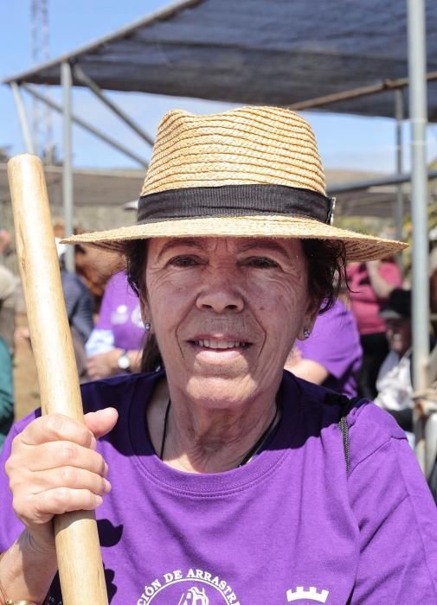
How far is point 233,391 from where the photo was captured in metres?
1.52

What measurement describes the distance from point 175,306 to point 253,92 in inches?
172

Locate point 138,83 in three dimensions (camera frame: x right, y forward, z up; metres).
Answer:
(-0.56, 5.43, 1.53)

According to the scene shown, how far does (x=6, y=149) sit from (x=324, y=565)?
24.7m

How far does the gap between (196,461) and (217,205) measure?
543 millimetres

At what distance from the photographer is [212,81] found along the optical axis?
212 inches

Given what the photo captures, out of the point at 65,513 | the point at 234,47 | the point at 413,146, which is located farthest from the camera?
the point at 234,47

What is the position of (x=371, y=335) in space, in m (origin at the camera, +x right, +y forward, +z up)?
(1.16, 5.93, -0.25)

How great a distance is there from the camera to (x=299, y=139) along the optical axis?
1.57 metres

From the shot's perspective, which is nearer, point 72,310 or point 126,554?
point 126,554

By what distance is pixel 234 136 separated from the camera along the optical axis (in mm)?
1514

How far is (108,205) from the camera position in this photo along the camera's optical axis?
840cm

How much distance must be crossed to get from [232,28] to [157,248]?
3004 millimetres

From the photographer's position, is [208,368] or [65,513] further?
[208,368]

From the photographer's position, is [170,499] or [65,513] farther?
[170,499]

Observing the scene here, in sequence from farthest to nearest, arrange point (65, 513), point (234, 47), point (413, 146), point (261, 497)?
point (234, 47) → point (413, 146) → point (261, 497) → point (65, 513)

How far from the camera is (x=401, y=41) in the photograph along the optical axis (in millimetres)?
4391

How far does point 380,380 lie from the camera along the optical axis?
193 inches

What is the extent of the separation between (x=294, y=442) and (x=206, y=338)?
0.94ft

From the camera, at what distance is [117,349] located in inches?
167

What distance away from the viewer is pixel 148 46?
462cm

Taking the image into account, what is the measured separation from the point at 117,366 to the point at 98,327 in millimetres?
318

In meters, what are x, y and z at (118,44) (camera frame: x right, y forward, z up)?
(-0.59, 4.61, 1.52)
